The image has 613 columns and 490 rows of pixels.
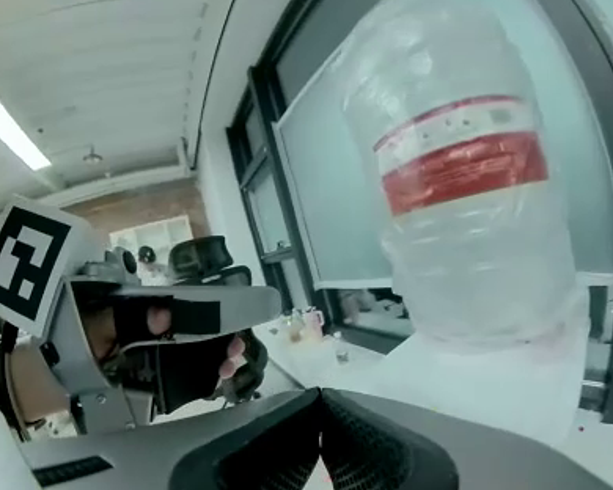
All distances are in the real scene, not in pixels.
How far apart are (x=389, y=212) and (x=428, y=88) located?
0.515 feet

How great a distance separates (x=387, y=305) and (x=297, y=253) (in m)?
0.73

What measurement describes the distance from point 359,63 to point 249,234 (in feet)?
7.60

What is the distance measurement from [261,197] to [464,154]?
7.185 feet

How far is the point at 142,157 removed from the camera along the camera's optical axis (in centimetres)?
287.0

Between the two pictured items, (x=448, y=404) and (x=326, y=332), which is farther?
(x=326, y=332)

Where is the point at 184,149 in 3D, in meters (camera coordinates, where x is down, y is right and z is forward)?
(-1.299, -1.629, 2.965)

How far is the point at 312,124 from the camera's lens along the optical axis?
4.479 ft

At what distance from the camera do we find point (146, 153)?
2.82 meters

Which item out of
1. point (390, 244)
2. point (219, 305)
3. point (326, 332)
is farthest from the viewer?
point (326, 332)

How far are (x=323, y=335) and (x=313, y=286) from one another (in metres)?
0.37

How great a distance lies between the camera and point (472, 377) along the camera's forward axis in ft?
0.72

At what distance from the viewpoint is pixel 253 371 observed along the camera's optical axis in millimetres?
1191

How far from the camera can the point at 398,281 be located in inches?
12.68

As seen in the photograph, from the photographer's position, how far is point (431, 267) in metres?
0.26

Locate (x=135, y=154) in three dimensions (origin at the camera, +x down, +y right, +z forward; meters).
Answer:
(-1.233, -2.234, 2.731)

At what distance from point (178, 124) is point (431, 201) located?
125.79 inches

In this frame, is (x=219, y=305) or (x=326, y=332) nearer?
(x=219, y=305)

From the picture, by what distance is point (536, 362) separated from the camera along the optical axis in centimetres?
19.0

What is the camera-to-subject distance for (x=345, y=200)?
128.4 cm

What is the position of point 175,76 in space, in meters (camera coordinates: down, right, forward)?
(-1.565, -1.198, 1.830)

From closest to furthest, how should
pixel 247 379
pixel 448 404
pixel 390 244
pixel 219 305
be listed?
1. pixel 219 305
2. pixel 448 404
3. pixel 390 244
4. pixel 247 379

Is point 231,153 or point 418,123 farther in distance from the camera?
point 231,153
